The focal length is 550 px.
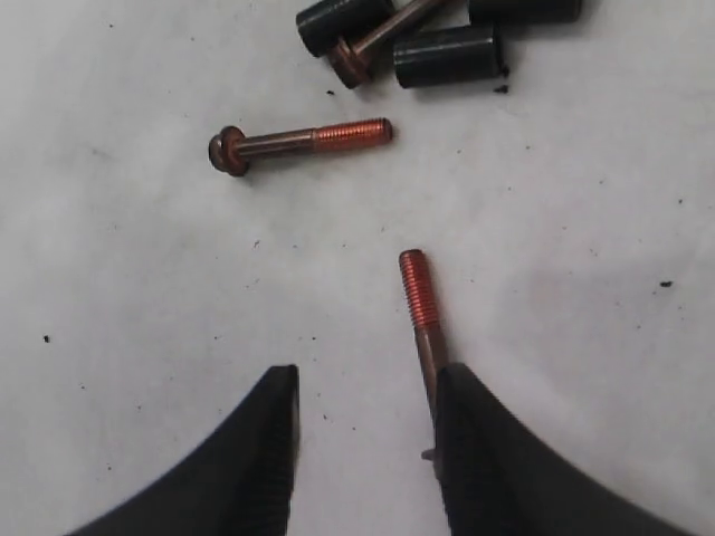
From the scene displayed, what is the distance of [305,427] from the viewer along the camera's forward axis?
0.658 ft

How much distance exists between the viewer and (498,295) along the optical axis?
0.18 metres

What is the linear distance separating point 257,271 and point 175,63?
10.5 cm

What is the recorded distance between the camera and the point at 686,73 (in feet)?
0.53

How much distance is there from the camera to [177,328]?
0.23 metres

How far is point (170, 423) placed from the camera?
227 mm

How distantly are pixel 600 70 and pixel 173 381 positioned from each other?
0.20m

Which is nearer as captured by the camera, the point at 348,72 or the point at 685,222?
the point at 685,222

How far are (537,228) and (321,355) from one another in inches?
3.49

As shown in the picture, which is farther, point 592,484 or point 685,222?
point 685,222

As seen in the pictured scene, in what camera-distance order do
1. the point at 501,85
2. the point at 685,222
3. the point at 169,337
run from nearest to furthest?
the point at 685,222 → the point at 501,85 → the point at 169,337

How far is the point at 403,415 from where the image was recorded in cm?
18.6

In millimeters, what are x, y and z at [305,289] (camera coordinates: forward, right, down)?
(207, -22, 18)

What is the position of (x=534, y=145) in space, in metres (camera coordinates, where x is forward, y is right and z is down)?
(0.177, 0.055, -0.031)

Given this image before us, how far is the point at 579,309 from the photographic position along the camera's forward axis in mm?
166

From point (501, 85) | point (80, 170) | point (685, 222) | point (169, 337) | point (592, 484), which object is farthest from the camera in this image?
point (80, 170)

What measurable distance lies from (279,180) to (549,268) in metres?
0.11

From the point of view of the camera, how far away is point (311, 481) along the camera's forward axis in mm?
198

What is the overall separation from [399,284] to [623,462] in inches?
3.36

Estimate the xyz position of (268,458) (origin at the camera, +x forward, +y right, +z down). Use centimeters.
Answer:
(9.4, -1.6, 3.7)

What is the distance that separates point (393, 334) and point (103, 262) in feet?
0.48

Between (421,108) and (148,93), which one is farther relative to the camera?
(148,93)

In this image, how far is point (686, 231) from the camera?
15.7cm
